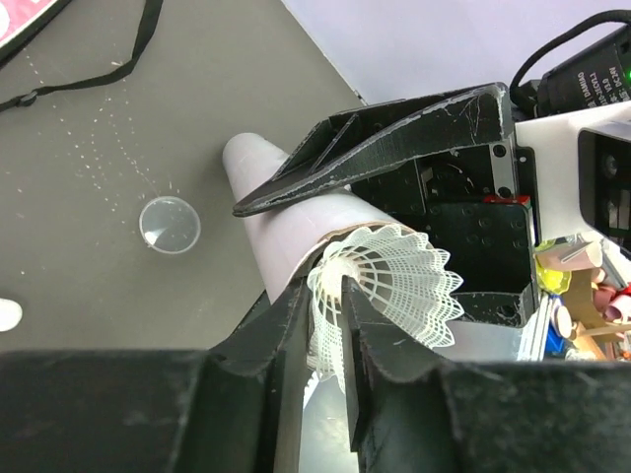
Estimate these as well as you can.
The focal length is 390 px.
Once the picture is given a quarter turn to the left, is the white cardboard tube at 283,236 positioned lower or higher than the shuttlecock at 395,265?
lower
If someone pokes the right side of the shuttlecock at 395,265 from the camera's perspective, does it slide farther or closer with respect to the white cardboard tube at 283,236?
closer
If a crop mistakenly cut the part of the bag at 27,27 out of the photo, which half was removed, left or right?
left
